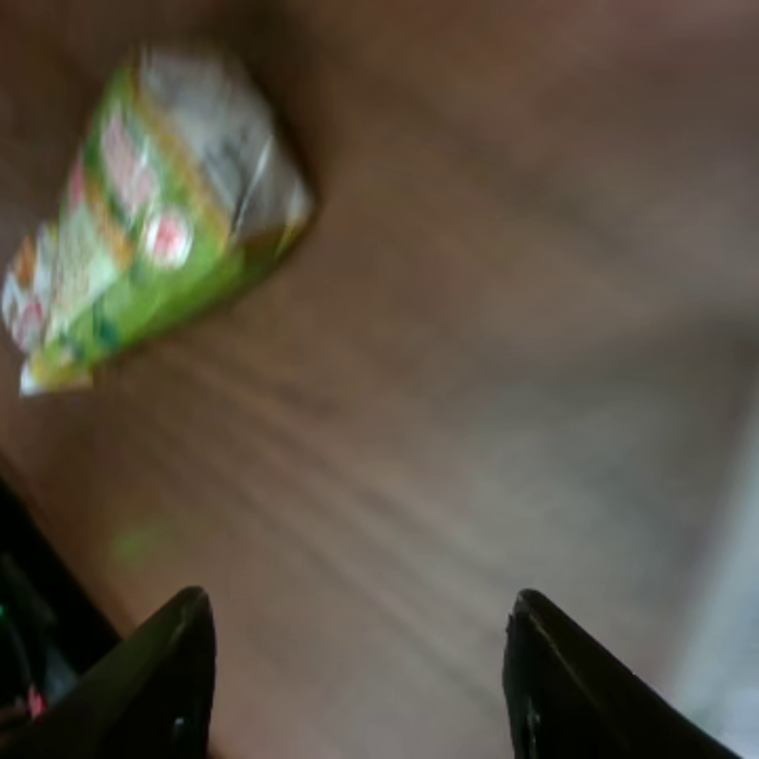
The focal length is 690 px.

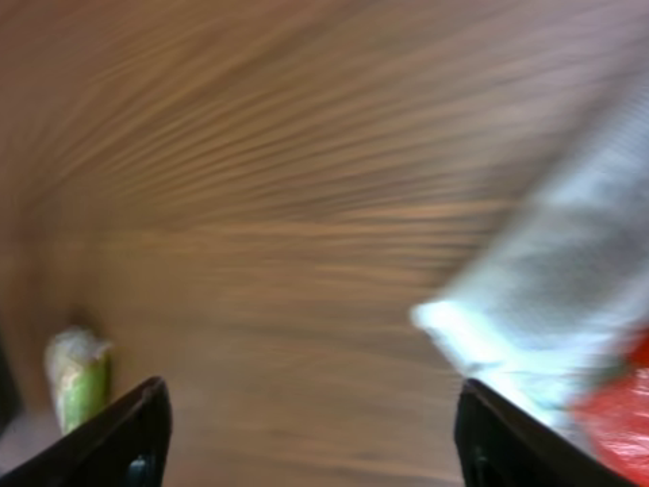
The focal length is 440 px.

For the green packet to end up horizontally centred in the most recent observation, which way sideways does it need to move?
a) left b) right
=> b
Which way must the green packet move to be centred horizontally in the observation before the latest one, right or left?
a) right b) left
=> a
